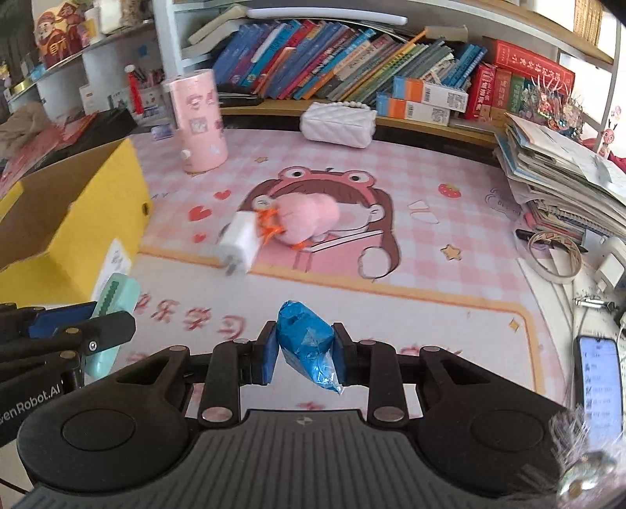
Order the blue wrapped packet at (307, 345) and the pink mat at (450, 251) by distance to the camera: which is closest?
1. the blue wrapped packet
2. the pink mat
1. the blue wrapped packet
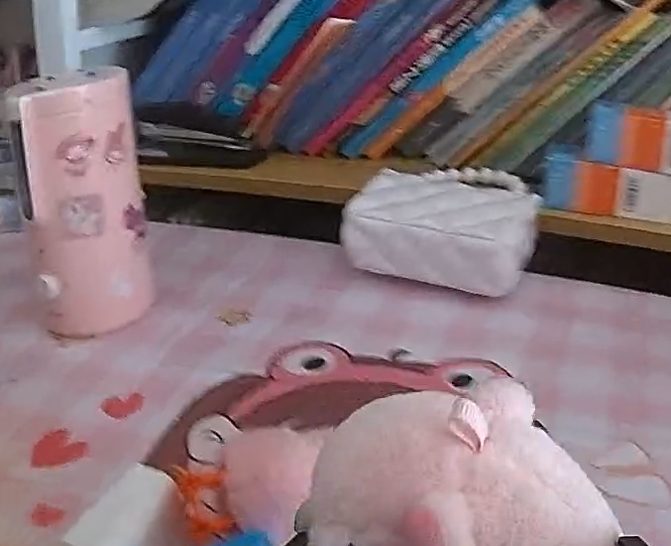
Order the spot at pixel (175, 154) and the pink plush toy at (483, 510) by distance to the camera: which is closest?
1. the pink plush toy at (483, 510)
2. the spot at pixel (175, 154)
1. the pink plush toy at (483, 510)
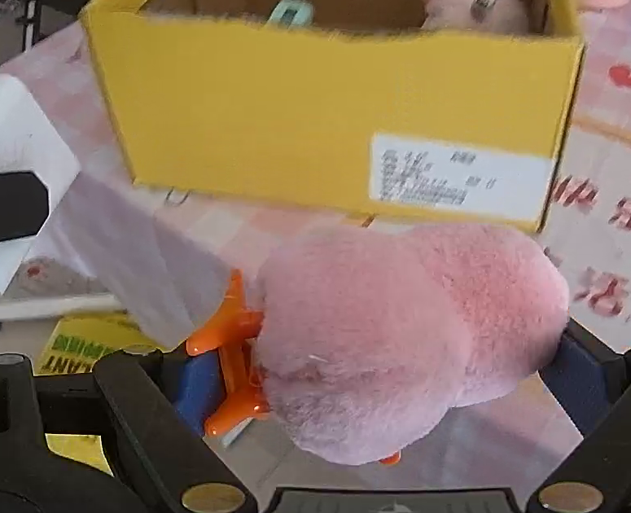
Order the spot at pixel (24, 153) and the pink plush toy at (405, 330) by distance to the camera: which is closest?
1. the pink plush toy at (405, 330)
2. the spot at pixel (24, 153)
1. the pink plush toy at (405, 330)
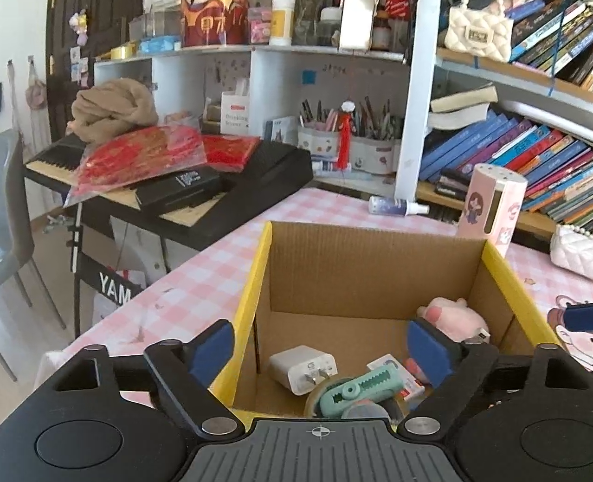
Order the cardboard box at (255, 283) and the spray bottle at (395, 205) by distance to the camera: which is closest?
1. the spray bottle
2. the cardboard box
2. the cardboard box
